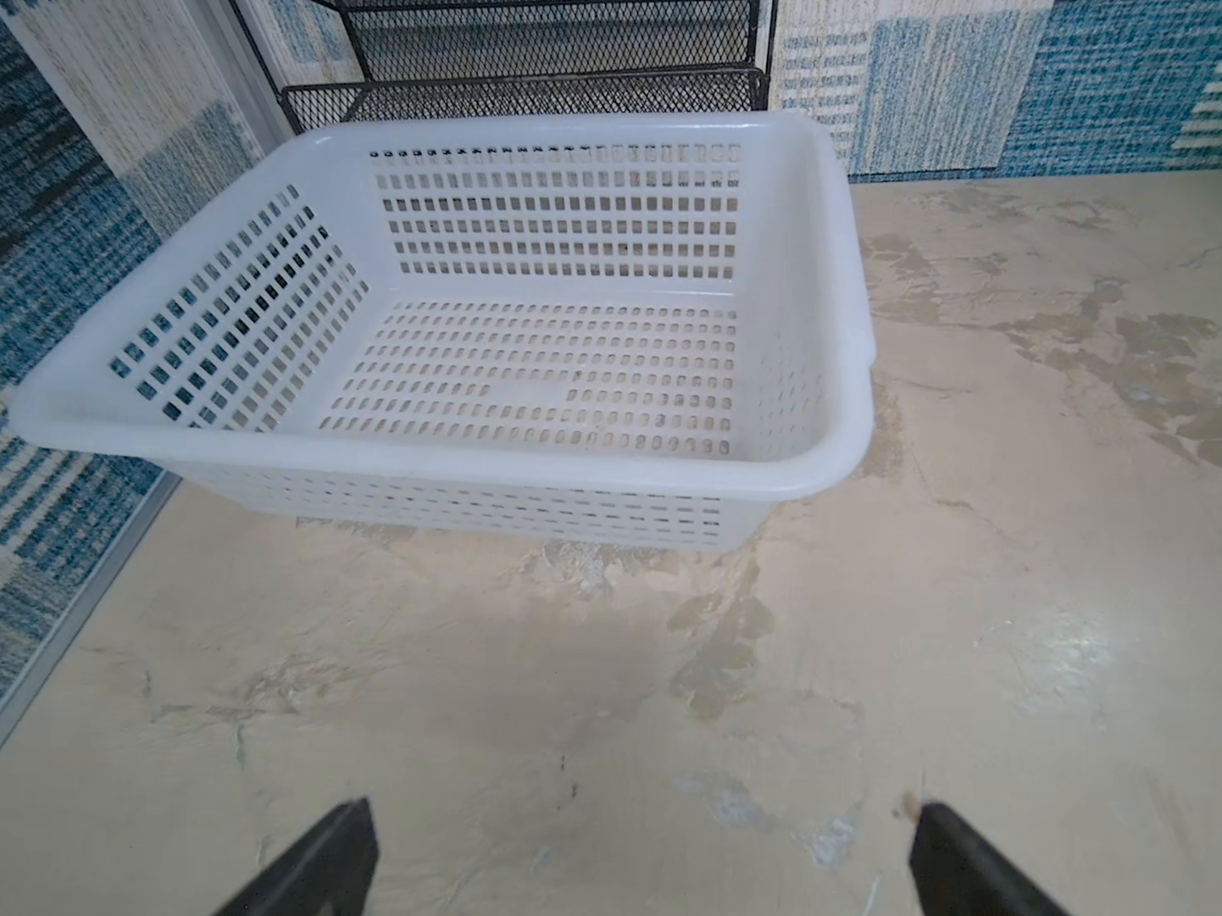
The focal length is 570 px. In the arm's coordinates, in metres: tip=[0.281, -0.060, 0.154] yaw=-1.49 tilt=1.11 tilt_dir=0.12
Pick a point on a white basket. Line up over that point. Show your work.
White basket: at (536, 325)
Where the gripper would land: (668, 853)
Offset right in the picture ≈ -0.081 m
Offset up in the picture ≈ 0.289 m
Picture right, in the arm's axes = (cos(yaw), sin(yaw)) = (cos(-1.49), sin(-1.49)) = (0.081, -0.997)
Picture up, in the arm's axes = (-sin(yaw), cos(yaw)) = (0.997, 0.081)
Move = offset right × picture right + offset up × picture up = -0.081 × (0.081, -0.997) + 0.289 × (0.997, 0.081) = (0.282, 0.104) m
New position = tip + move = (0.281, -0.060) + (0.282, 0.104) = (0.563, 0.044) m
Length of the move = √(0.282² + 0.104²) = 0.301 m
Lined up before moving (within 0.02 m)? 0.301 ≥ 0.02, so no
